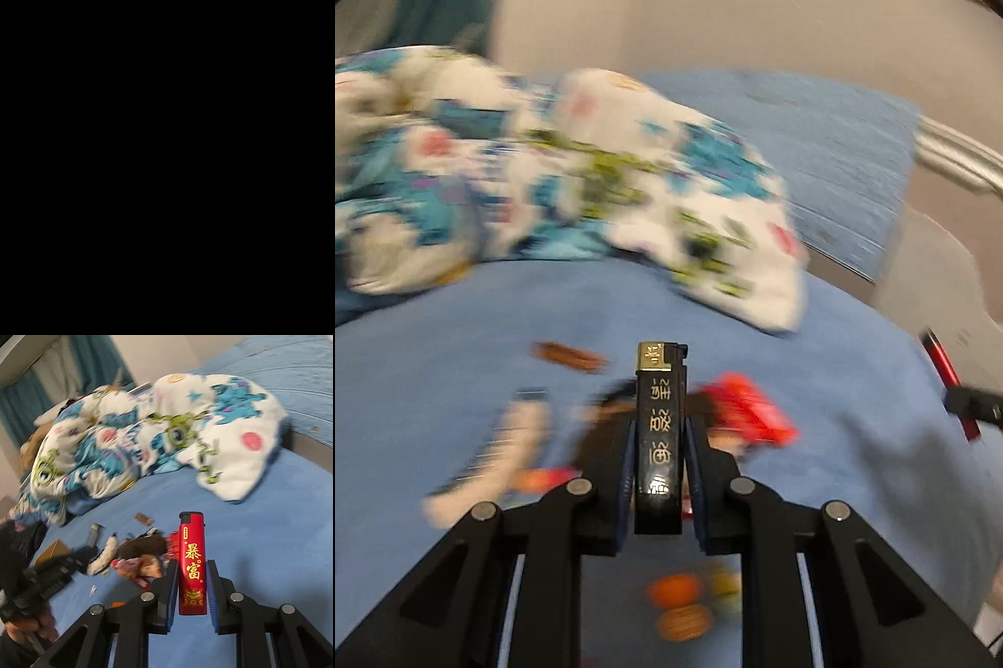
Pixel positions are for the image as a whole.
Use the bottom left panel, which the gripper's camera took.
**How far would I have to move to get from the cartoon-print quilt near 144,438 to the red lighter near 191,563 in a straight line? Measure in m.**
About 0.660 m

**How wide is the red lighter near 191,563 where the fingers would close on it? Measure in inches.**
About 0.7 in

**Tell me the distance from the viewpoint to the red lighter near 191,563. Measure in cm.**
About 11.7 cm

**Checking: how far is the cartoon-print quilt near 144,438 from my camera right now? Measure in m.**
About 0.632 m

